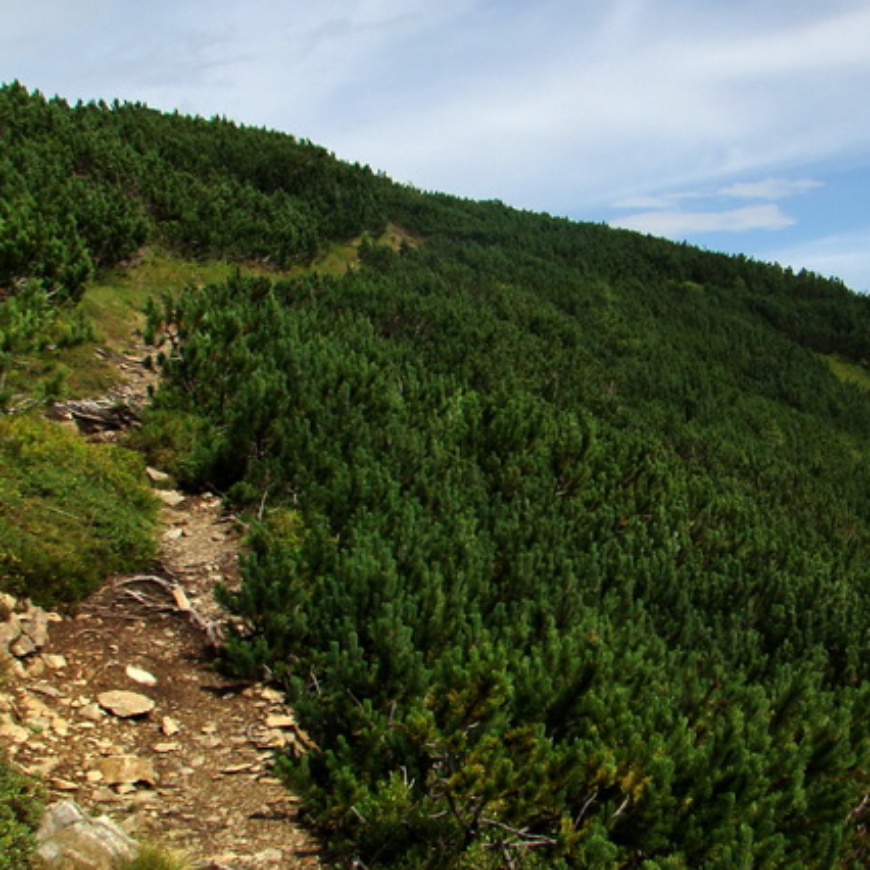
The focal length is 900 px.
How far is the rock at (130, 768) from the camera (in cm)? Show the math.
Opposite edges: (97, 768), (154, 769)
Actual size ≈ 33.4 cm
Size in the image = √((154 - 97)² + (769 - 768)²) = 57 px
Depth = focal length × actual size / size in the image = 900 × 33.4 / 57 = 527.4 cm
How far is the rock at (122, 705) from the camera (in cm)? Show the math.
Opposite edges: (96, 700), (154, 707)
Actual size ≈ 38.0 cm
Size in the image = √((154 - 96)² + (707 - 700)²) = 58 px
Depth = focal length × actual size / size in the image = 900 × 38.0 / 58 = 589.7 cm
